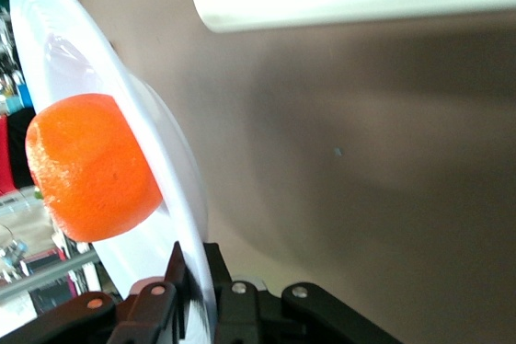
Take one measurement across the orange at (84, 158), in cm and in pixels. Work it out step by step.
Real span ≈ 7.1 cm
Endpoints: (58, 101), (119, 233)
Span in pixels = √((119 − 58)² + (233 − 101)²) = 145 px
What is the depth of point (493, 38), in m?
0.142
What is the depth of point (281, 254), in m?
0.314
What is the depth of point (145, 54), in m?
0.478
